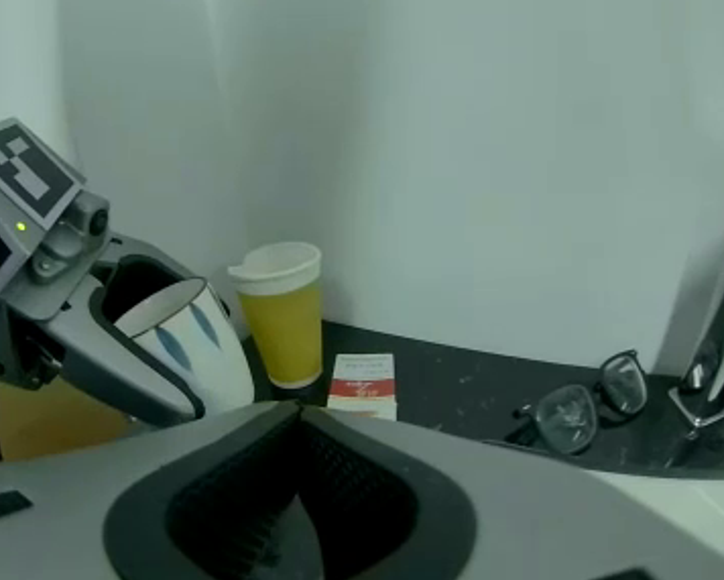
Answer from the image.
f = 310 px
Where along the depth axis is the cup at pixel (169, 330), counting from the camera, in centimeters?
14.9 centimeters
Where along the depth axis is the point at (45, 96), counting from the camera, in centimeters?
17.3 centimeters
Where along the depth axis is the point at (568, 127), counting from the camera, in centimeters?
21.8 centimeters
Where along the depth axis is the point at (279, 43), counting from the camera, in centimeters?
27.1 centimeters
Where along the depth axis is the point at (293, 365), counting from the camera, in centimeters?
28.7 centimeters
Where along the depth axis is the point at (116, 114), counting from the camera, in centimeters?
22.5 centimeters
